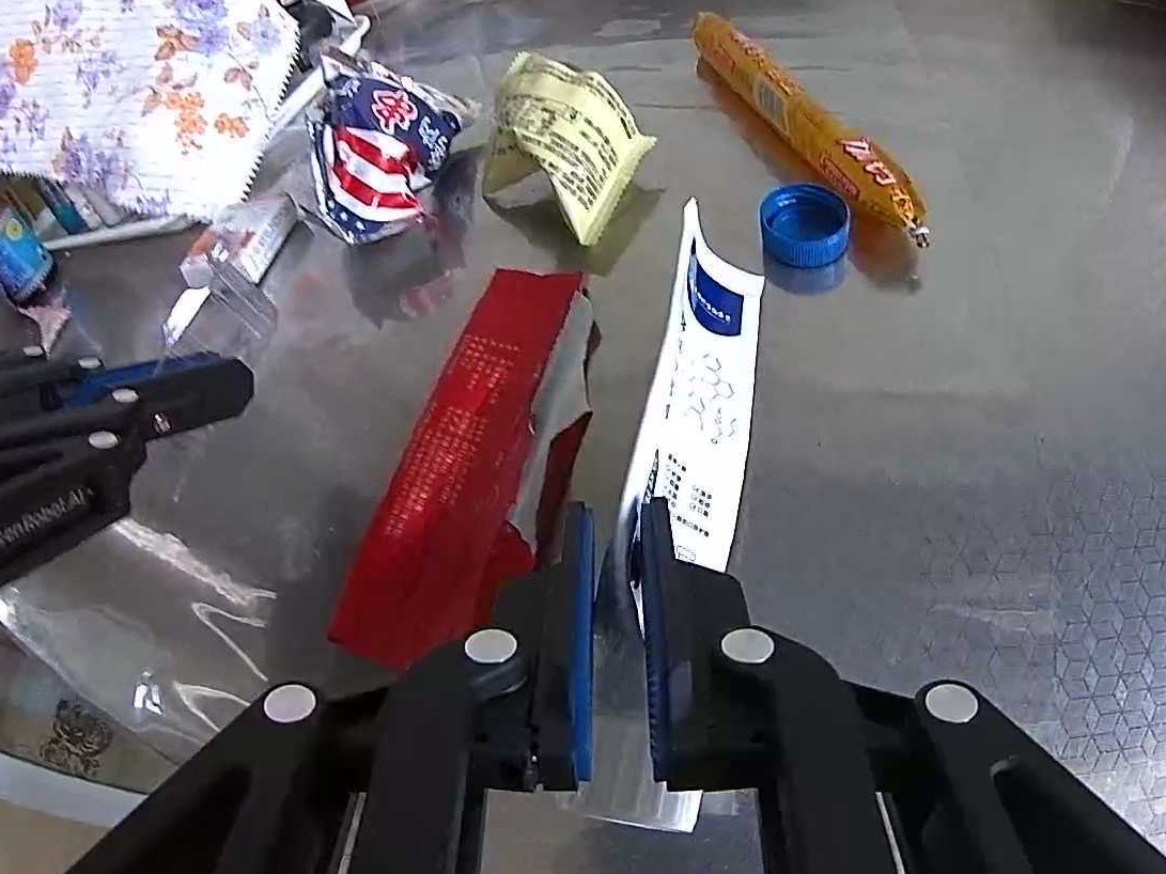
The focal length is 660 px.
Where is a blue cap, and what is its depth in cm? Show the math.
Position in the image: (802, 219)
Endpoints: (761, 226), (849, 226)
Span in the image = 849 − 761 = 88 px
Real span ≈ 3.2 cm
Distance from the camera = focal length × real span ÷ span in the image = 660 × 3.2 ÷ 88 = 24.0 cm
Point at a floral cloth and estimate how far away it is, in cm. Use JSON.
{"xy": [107, 41], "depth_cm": 29.9}
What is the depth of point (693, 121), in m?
0.292
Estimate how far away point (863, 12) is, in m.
0.346
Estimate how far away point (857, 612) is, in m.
0.146
